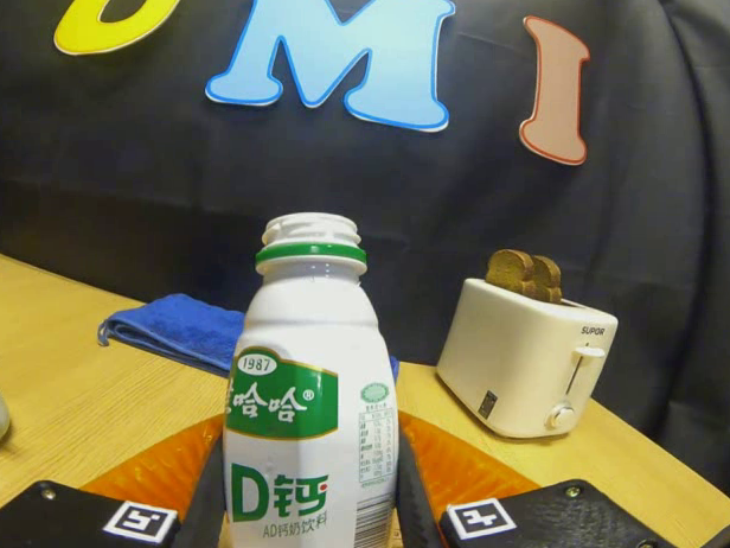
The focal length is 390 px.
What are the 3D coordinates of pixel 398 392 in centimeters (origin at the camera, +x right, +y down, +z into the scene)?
(4.6, 16.9, 45.5)

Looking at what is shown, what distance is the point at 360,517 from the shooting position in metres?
0.092

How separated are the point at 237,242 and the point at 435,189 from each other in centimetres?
29.5

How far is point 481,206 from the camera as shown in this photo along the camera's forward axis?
52.4cm

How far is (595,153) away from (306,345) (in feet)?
2.116

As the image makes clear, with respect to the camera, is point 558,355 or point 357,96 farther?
point 357,96

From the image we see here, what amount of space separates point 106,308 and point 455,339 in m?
0.511

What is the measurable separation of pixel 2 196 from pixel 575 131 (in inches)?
39.53

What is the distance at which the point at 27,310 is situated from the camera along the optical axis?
35.8 cm

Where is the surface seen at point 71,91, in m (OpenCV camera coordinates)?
(-0.488, -0.352, 0.420)

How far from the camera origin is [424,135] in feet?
1.620

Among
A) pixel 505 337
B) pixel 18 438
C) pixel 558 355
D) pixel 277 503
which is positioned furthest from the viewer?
pixel 505 337

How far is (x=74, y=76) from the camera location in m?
0.412

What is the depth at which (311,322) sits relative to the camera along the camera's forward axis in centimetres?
10.3

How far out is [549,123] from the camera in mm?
509

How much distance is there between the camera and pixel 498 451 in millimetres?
332

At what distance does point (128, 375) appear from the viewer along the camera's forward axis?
31.7 centimetres

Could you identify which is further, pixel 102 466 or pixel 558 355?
pixel 558 355

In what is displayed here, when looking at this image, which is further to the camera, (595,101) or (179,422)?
(595,101)

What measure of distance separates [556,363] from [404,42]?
0.521 m

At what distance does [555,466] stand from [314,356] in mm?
362

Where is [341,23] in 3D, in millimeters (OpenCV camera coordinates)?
(-18, -426, 449)

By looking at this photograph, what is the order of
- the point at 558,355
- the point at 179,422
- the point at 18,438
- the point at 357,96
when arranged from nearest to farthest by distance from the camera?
the point at 18,438
the point at 179,422
the point at 558,355
the point at 357,96
